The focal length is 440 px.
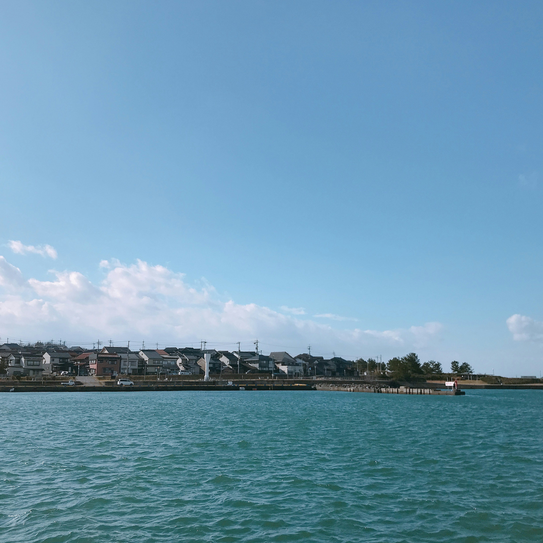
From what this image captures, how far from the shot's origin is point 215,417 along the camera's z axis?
153 ft

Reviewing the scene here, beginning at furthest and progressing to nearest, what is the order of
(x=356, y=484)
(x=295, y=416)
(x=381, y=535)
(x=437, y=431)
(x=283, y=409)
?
1. (x=283, y=409)
2. (x=295, y=416)
3. (x=437, y=431)
4. (x=356, y=484)
5. (x=381, y=535)

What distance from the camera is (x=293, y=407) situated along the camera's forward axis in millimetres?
62157

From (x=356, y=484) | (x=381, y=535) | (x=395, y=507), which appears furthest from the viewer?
(x=356, y=484)

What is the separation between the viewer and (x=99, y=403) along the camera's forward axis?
64.2 metres

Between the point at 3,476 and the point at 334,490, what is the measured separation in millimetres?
14940

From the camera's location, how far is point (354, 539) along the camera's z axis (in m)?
13.4

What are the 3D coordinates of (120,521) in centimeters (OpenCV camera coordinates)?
(-496, 827, 1455)

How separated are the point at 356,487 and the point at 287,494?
3.14m

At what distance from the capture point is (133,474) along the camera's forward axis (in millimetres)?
20577

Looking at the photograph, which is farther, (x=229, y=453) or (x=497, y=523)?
(x=229, y=453)

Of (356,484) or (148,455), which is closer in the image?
(356,484)

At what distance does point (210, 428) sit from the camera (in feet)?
122

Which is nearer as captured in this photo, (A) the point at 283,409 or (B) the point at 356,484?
(B) the point at 356,484

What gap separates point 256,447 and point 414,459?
31.7 feet

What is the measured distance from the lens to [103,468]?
2164 centimetres

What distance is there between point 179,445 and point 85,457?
20.0ft

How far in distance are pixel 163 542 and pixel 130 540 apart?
1014 mm

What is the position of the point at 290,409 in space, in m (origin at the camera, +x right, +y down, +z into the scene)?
(2.45, 17.96, 57.04)

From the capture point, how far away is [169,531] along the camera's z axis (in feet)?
45.2

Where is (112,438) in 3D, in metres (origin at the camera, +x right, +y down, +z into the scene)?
(-11.10, 11.75, 30.90)

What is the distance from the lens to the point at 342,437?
108ft

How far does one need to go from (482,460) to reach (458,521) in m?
11.9
